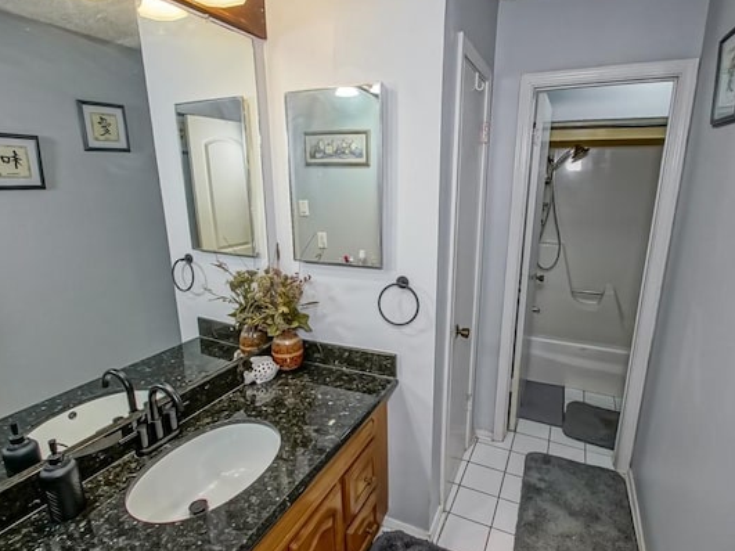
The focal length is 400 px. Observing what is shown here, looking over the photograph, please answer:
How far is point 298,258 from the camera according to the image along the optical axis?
1.70 metres

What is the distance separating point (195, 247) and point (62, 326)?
0.49 meters

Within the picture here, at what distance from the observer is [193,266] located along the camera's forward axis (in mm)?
1492

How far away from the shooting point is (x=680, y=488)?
1.29 metres

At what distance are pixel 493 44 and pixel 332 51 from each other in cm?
93

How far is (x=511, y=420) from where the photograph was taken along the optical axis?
250cm

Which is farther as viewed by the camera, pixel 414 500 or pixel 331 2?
pixel 414 500

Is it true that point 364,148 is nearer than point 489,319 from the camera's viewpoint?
Yes

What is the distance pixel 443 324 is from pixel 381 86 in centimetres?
93

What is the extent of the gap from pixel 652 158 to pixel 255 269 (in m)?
3.00

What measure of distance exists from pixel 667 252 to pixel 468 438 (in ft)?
4.86

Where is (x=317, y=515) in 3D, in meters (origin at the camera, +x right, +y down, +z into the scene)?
(-0.15, 0.72, 1.21)

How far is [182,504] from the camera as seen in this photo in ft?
3.91

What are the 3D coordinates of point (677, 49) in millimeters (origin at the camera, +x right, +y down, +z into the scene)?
(1357, -989, 1646)

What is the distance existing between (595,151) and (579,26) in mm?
1469

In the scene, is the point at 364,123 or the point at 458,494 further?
the point at 458,494

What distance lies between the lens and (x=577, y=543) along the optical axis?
173 centimetres

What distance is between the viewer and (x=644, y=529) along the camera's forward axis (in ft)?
5.53

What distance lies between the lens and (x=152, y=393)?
1.22m

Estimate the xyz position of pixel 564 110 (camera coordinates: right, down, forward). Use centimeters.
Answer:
(138, -116, 270)

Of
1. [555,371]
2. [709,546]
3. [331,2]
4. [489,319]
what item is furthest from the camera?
[555,371]

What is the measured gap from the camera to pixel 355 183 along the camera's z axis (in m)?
1.52

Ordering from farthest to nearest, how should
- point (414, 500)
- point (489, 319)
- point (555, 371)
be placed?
point (555, 371) > point (489, 319) > point (414, 500)
